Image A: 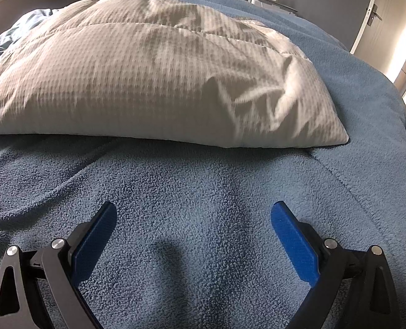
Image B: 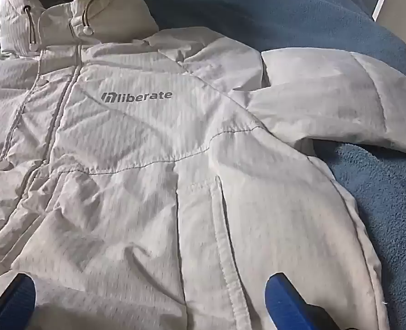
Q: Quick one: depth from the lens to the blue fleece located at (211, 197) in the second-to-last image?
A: About 5.8 inches from the camera.
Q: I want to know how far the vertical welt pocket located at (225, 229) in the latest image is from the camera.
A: 6.8 inches from the camera.
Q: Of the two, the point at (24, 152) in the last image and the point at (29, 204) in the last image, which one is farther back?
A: The point at (24, 152) in the last image is further.
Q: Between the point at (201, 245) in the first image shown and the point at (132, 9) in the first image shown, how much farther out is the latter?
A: Something like 1.4 inches.
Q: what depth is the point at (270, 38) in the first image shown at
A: 8.8 inches, roughly.
